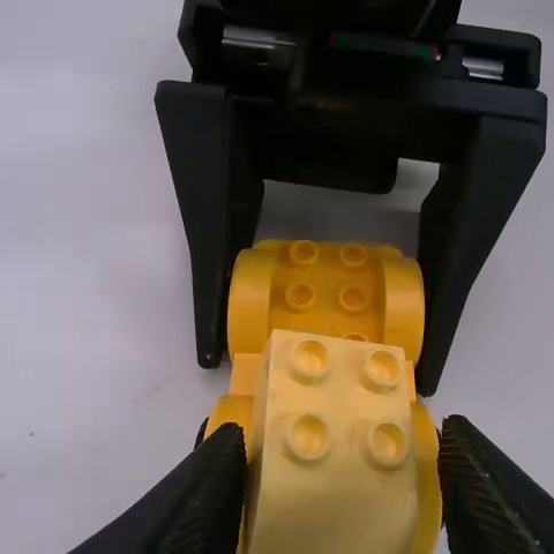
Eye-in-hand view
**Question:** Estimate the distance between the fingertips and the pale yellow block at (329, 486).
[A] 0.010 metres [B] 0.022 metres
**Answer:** A

